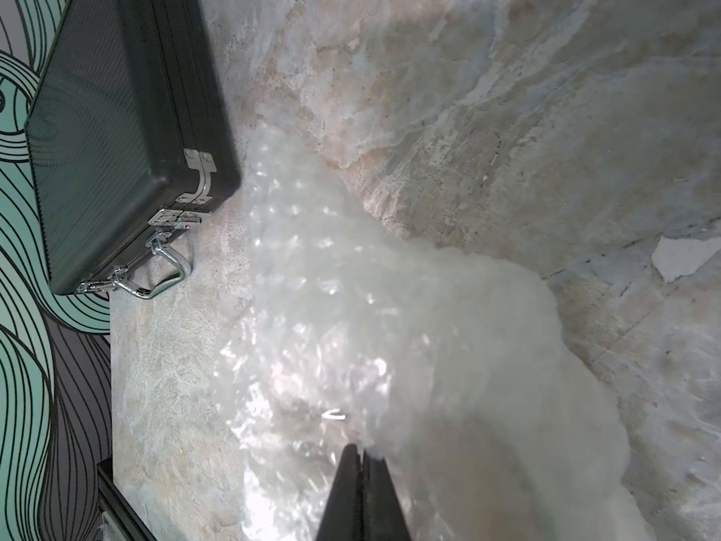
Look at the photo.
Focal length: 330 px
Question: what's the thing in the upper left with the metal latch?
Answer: a black hard case with a handle

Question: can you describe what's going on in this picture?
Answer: a dark gripper points down at a crumpled sheet of clear bubble wrap on a marble-look surface, with a black case and a wavy green and grey pattern off to the left.

Question: Of the black case located at column 119, row 124 and the spot at pixel column 377, row 442, which has the smaller depth?
Answer: the spot at pixel column 377, row 442

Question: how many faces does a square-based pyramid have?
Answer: five

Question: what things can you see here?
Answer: bubble wrap, black case, marbled surface, wavy-patterned material, gripper tips

